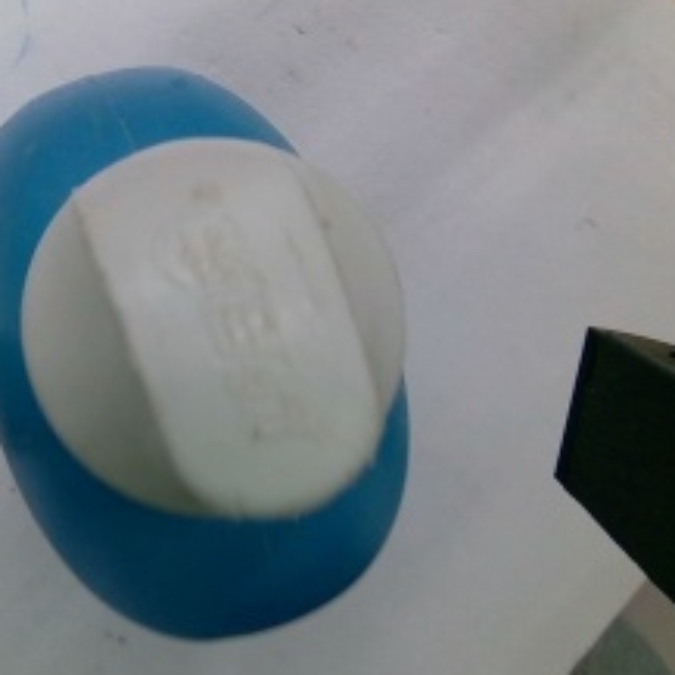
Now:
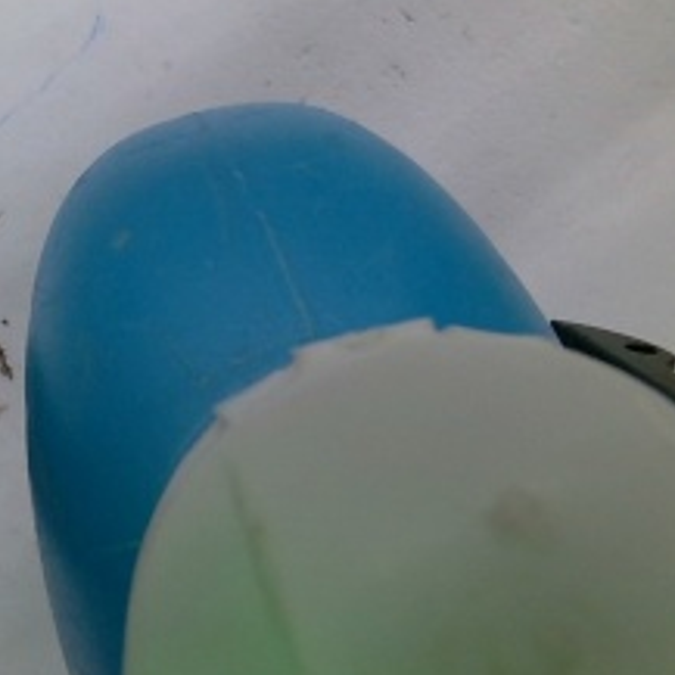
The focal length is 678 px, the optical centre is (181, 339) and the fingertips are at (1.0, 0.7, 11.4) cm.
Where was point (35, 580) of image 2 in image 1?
out of view
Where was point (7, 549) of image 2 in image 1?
out of view
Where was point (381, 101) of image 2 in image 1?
[279, 102]
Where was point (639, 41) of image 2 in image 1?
[495, 47]
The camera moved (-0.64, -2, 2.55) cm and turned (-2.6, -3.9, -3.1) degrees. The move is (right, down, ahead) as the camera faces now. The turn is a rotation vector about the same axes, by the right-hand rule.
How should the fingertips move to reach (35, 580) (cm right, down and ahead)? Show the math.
Match in image 1: out of view, so can't triangulate
Estimated depth ≈ 21.5 cm
Right of the camera = (x - centre x) × depth / focal length = (35 - 181) × 21.5 / 678 = -4.6 cm
Down from the camera = (y - centre y) × depth / focal length = (580 - 339) × 21.5 / 678 = 7.6 cm
From the fingertips = (right, down, depth) - fingertips = (-4.6, 7.6, 21.5) - (1.0, 0.7, 11.4) = (-5.6, 6.9, 10.1) cm
Between the fingers? no
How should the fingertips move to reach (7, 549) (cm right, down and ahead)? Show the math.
Match in image 1: out of view, so can't triangulate
Estimated depth ≈ 21.6 cm
Right of the camera = (x - centre x) × depth / focal length = (7 - 181) × 21.6 / 678 = -5.5 cm
Down from the camera = (y - centre y) × depth / focal length = (549 - 339) × 21.6 / 678 = 6.7 cm
From the fingertips = (right, down, depth) - fingertips = (-5.5, 6.7, 21.6) - (1.0, 0.7, 11.4) = (-6.5, 6.0, 10.2) cm
Between the fingers? no
